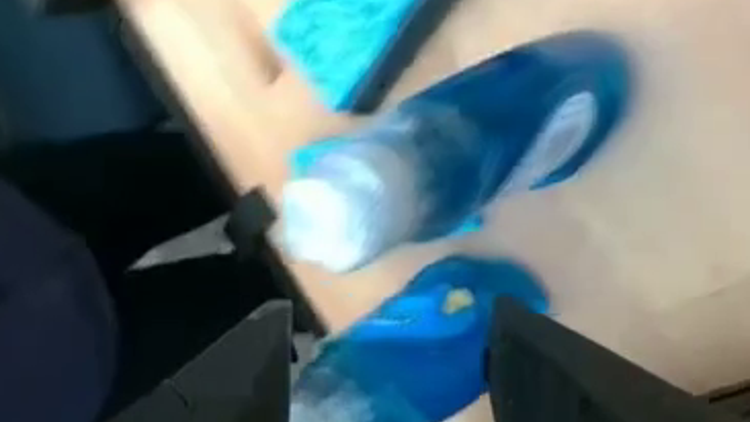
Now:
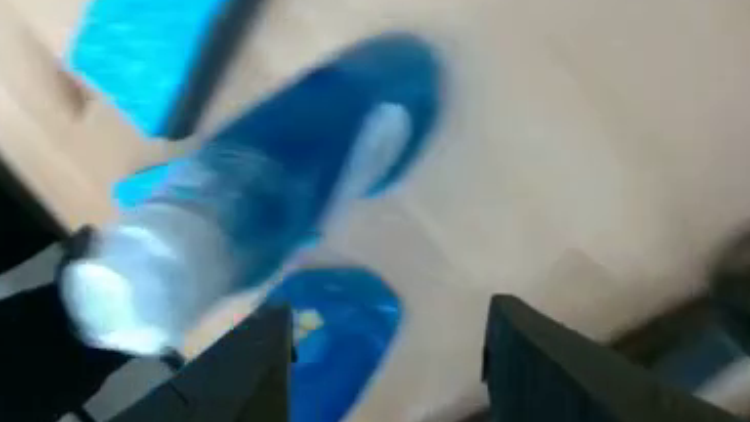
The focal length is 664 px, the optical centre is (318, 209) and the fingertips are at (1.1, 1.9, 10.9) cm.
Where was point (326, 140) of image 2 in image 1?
[517, 116]
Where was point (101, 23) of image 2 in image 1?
[308, 0]
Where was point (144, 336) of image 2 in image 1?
[344, 251]
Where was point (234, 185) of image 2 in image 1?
[433, 138]
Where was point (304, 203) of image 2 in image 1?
[489, 173]
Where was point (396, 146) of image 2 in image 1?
[577, 136]
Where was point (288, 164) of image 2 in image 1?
[482, 130]
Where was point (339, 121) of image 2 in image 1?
[529, 102]
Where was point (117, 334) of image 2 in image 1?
[323, 246]
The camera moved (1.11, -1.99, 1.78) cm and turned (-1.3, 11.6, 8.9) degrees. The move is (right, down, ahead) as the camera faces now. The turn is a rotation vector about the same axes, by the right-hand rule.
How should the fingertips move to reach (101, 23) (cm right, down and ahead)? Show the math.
In image 1: (308, 0)
Lens distortion: small
With the camera's turn undone = (308, 0) rotated by (1.3, -11.6, -8.9) degrees = (136, -8)
Disparity in x = 136 − 101 = 35 px
Pixels from centre = 136 − 318 = -182 px
Depth = (focal length × move right − pixels from centre × move ahead) ÷ disparity = (664 × 1.11 − (-182) × 1.78) ÷ 35 = (737.04 − (-323.96)) ÷ 35 = 1061 ÷ 35 = 30.3 cm
Right of the camera = (x − centre x) × depth ÷ focal length = (101 − 318) × 30.3 ÷ 664 = -9.9 cm
Down from the camera = (y − centre y) × depth ÷ focal length = (23 − 209) × 30.3 ÷ 664 = -8.5 cm
From the fingertips = (right, down, depth) − fingertips = (-9.9, -8.5, 30.3) − (1.1, 1.9, 10.9) = (-11.0, -10.4, 19.4) cm
Would the fingertips close on that exact spot? no
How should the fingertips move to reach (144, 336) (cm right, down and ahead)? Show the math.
In image 1: (344, 251)
Lens distortion: small
With the camera's turn undone = (344, 251) rotated by (1.3, -11.6, -8.9) degrees = (214, 242)
Disparity in y = 242 − 336 = -94 px
Pixels from centre = 242 − 209 = 33 px
Depth = (focal length × move down − pixels from centre × move ahead) ÷ disparity = (664 × (-1.99) − 33 × 1.78) ÷ (-94) = (-1321.36 − 58.74) ÷ (-94) = -1380.1 ÷ (-94) = 14.7 cm
Right of the camera = (x − centre x) × depth ÷ focal length = (144 − 318) × 14.7 ÷ 664 = -3.9 cm
Down from the camera = (y − centre y) × depth ÷ focal length = (336 − 209) × 14.7 ÷ 664 = 2.8 cm
From the fingertips = (right, down, depth) − fingertips = (-3.9, 2.8, 14.7) − (1.1, 1.9, 10.9) = (-5.0, 0.9, 3.8) cm
Would the fingertips close on that exact spot? no
